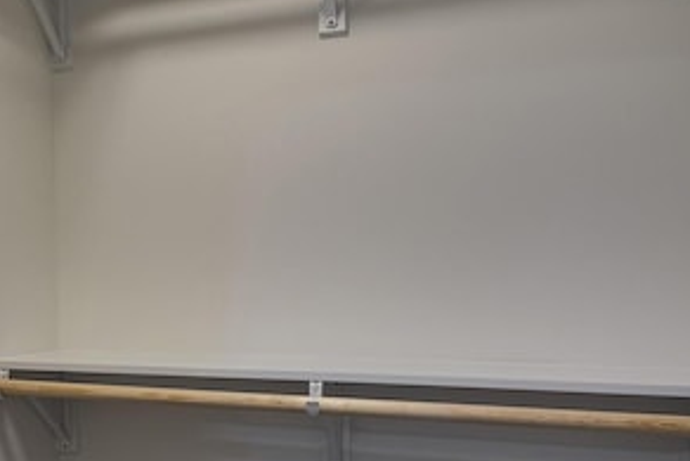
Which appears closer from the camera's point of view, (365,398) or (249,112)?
(365,398)

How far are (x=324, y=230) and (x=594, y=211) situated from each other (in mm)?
577

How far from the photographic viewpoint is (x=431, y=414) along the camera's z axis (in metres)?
1.25

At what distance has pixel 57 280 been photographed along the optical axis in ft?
5.46

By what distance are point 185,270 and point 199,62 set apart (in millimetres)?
555

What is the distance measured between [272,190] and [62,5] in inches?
32.3

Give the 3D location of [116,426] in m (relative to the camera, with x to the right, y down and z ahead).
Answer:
(-0.63, 0.54, 1.62)

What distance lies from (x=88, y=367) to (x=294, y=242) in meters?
0.60

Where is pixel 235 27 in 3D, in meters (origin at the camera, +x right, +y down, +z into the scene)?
(-0.30, -0.53, 1.68)

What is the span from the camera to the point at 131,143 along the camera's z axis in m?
1.68

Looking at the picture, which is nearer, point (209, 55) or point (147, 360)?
point (147, 360)

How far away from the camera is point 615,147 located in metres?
1.57

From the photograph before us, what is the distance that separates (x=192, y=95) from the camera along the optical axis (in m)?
1.68

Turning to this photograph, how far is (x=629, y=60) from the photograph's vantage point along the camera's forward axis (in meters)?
1.58

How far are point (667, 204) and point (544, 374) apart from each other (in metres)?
0.49

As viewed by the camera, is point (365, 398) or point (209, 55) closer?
point (365, 398)

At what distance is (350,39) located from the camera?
64.8 inches

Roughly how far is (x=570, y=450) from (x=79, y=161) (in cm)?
141

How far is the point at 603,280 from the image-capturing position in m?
1.55

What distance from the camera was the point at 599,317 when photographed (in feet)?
5.07

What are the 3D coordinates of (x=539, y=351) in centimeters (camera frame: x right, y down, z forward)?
(41, 28, 154)
